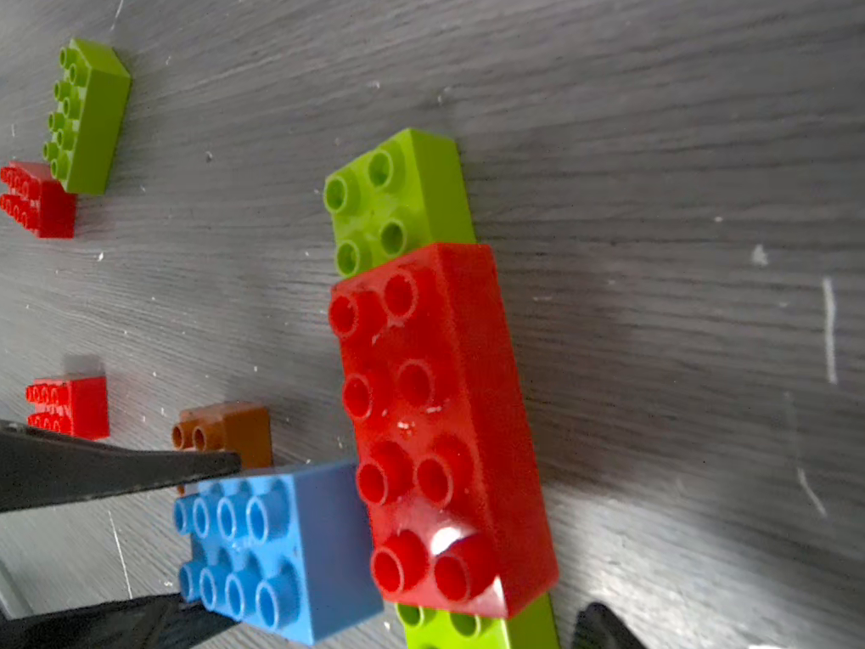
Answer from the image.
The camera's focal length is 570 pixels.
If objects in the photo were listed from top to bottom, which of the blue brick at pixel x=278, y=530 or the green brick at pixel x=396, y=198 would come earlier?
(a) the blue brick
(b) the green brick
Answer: (b)
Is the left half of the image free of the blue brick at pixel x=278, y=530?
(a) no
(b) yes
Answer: (a)
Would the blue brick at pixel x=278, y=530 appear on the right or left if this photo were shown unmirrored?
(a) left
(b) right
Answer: (a)
